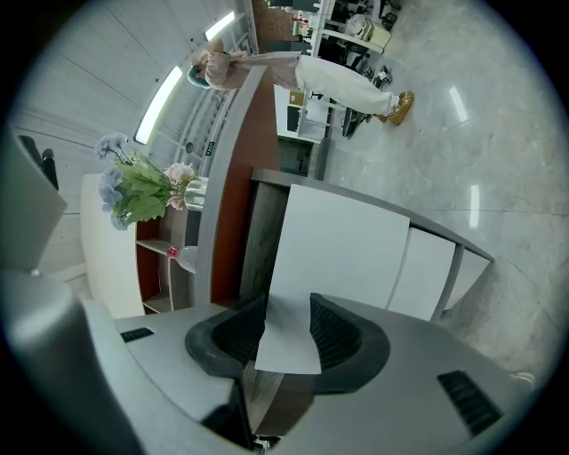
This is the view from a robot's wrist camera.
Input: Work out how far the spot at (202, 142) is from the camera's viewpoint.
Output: I'd estimate 247.1cm.
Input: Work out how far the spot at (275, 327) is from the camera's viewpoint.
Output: I'd estimate 9.9cm.
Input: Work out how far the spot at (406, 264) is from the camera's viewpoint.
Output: I'd estimate 8.7cm.
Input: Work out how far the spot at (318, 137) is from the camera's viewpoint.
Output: I'd estimate 298.1cm.
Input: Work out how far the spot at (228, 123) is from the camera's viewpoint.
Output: I'd estimate 6.4cm.
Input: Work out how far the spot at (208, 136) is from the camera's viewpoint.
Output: I'd estimate 259.7cm.
